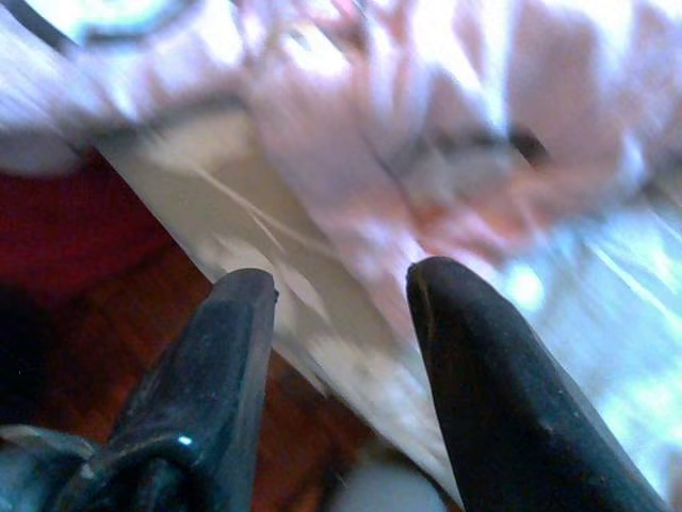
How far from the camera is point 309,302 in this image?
27.9 cm

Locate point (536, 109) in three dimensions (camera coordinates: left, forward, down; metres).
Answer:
(-0.082, 0.170, -0.058)

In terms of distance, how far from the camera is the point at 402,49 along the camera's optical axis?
15.5 centimetres

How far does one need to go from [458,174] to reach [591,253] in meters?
0.096

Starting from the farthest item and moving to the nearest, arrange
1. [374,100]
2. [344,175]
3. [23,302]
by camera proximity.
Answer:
[23,302] → [344,175] → [374,100]

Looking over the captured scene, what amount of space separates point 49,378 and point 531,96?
96.8 centimetres

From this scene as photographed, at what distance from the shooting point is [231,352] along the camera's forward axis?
64 millimetres

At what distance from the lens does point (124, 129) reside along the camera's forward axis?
0.943 feet

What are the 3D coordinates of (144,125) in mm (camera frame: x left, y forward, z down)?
(126, 283, -85)

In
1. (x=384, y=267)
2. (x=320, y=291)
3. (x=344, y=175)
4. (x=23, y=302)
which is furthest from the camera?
(x=23, y=302)

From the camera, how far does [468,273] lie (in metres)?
0.085

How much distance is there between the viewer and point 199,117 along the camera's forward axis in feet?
0.889

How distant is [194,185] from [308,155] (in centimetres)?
12.7

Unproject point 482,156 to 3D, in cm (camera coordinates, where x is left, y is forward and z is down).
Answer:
(-6.6, 19.0, -4.4)

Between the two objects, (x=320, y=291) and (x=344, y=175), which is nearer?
(x=344, y=175)

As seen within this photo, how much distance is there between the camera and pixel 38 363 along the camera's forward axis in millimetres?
815

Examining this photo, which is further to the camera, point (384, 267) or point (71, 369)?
point (71, 369)

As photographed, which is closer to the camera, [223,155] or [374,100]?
[374,100]

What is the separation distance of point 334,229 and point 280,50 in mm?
90

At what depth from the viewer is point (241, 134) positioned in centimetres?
26.7

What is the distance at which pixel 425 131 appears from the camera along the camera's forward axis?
17.5 cm

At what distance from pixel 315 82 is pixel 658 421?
242 millimetres
